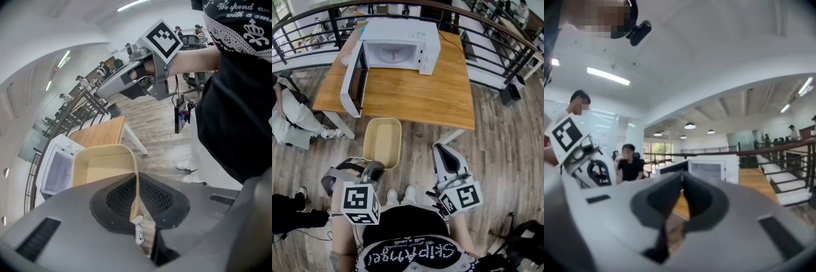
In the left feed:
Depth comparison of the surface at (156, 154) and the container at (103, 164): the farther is the surface at (156, 154).
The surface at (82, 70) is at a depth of 3110 millimetres.
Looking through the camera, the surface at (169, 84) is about 1835 millimetres away.
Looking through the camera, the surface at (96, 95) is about 147 millimetres away.
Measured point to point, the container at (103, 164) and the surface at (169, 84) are 2397 millimetres apart.
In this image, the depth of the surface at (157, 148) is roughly 1163 millimetres.
